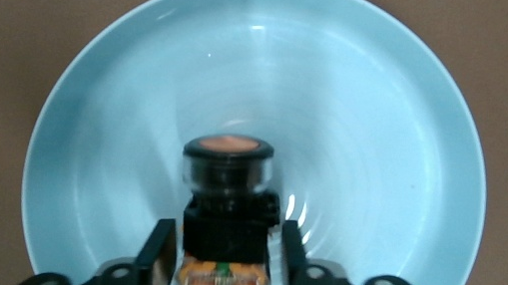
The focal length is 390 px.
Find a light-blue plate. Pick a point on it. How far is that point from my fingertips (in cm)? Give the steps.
Where the fingertips would meet: pixel (227, 255), depth ~ 16.4 cm
Light-blue plate: pixel (293, 64), depth ~ 16.0 cm
Ahead = object depth - fingertip depth = 16.0 - 16.4 = -0.4 cm
Right of the fingertips ~ 2.8 cm
Down from the fingertips ~ -8.1 cm
Distance = sqrt(ahead**2 + right**2 + down**2) = sqrt((-0.4)**2 + 2.8**2 + (-8.1)**2) = 8.6 cm
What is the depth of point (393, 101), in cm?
16.2
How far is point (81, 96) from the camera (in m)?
0.151
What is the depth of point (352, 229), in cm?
17.4
